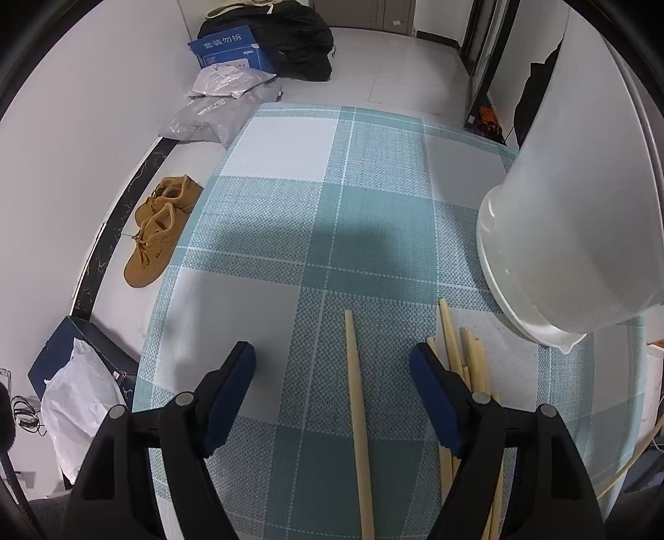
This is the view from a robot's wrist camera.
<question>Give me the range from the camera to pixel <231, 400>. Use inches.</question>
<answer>3.2 in</answer>
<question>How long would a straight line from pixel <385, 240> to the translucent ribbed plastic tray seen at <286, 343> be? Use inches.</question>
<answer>Not in this picture</answer>
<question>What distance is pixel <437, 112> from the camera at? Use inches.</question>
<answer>32.4 in</answer>
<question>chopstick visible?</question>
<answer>Yep</answer>
